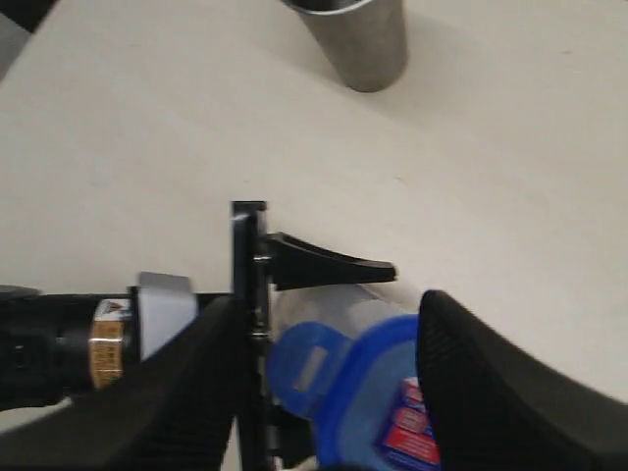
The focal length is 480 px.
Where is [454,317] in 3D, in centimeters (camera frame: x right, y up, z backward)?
(2.9, -2.1, -9.9)

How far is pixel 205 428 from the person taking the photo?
86 mm

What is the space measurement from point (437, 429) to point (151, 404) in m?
0.07

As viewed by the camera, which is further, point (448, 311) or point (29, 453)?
point (448, 311)

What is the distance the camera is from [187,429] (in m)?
0.08

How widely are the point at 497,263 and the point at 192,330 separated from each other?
0.21 meters

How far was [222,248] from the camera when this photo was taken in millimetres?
311

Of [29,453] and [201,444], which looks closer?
[29,453]

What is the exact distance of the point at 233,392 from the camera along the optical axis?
10.6cm

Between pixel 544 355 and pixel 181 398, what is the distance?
0.22m

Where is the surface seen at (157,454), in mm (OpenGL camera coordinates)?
(-20, -30, -62)

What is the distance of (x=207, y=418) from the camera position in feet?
0.29

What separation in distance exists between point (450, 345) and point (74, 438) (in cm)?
6.6

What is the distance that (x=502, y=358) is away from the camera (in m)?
0.08

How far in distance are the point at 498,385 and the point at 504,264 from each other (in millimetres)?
209

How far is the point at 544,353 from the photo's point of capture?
0.25 meters

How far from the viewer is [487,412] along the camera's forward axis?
2.99 inches

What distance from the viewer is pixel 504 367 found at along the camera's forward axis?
0.08 m

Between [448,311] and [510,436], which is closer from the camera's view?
[510,436]

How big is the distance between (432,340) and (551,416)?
4.2cm

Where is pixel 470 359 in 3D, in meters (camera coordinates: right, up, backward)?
(0.027, -0.025, -0.085)
